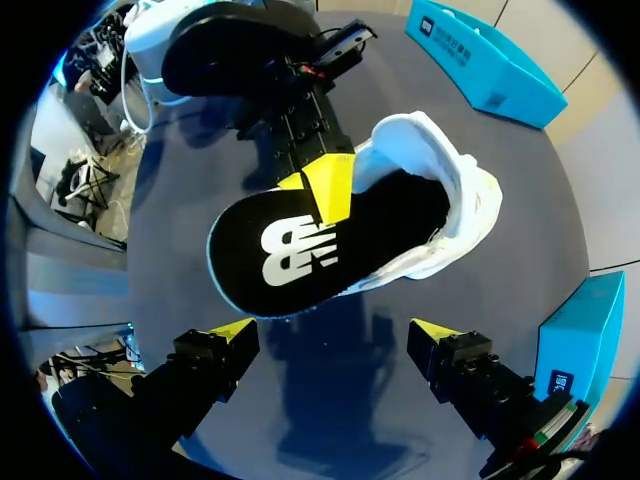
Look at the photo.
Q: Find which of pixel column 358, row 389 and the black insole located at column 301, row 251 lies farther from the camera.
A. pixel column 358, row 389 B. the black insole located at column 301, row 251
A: A.
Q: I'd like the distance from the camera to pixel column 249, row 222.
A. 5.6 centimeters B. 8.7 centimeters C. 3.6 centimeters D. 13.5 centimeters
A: B.
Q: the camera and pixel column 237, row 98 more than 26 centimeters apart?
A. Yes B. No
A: B.
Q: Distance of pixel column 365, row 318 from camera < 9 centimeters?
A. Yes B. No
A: B.
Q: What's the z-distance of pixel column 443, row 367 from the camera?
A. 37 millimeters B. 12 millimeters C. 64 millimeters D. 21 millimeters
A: C.
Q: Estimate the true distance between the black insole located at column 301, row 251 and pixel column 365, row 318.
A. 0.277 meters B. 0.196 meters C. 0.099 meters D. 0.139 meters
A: D.
